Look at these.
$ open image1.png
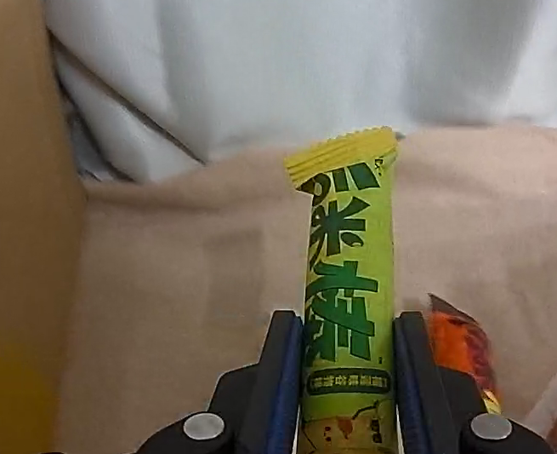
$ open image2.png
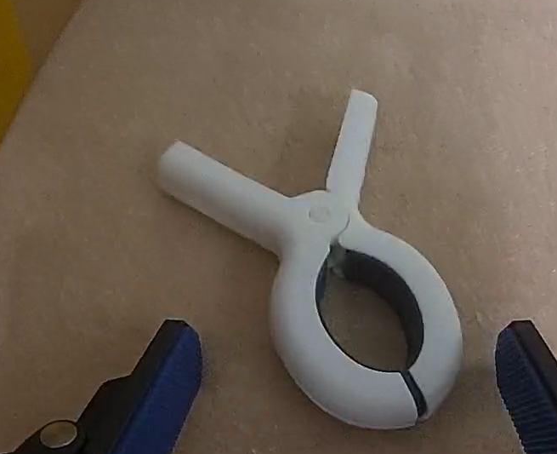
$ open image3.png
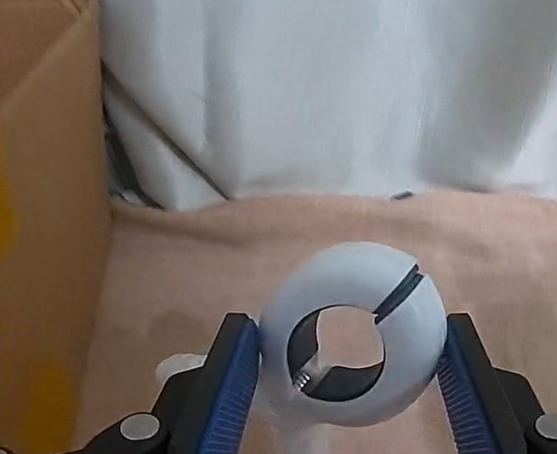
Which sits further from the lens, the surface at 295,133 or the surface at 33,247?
The surface at 295,133
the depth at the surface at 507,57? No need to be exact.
278 mm
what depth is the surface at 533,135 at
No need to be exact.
313 mm
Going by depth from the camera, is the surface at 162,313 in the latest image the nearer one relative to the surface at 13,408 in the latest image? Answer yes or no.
No
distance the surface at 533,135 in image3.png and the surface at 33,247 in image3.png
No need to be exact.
299 mm
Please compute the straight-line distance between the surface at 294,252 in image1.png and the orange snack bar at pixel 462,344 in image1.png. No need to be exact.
107 mm
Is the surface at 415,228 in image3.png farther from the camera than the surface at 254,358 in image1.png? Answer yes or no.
Yes
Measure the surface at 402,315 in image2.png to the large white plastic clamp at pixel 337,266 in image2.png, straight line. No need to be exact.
20 mm
